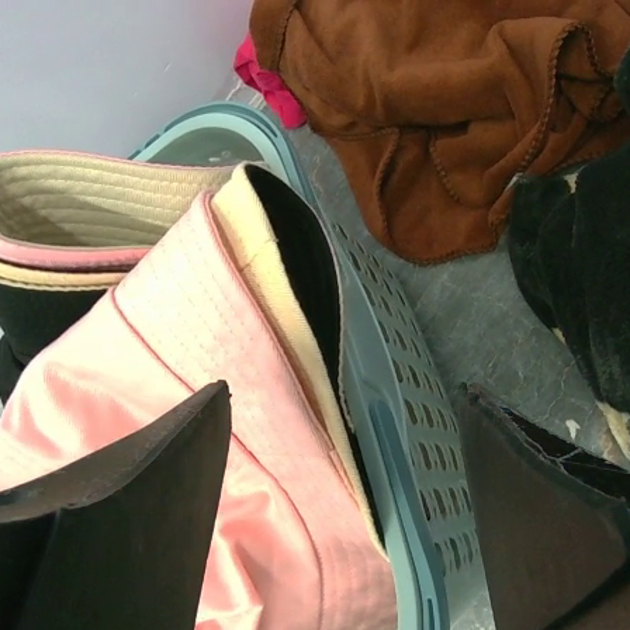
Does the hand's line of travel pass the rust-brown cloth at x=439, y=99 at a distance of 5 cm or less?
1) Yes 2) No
2
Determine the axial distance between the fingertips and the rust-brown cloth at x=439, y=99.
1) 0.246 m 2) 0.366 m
1
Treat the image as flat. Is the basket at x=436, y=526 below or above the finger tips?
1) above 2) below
2
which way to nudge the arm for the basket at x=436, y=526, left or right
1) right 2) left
1
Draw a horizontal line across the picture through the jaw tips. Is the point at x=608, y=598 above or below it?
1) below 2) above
1
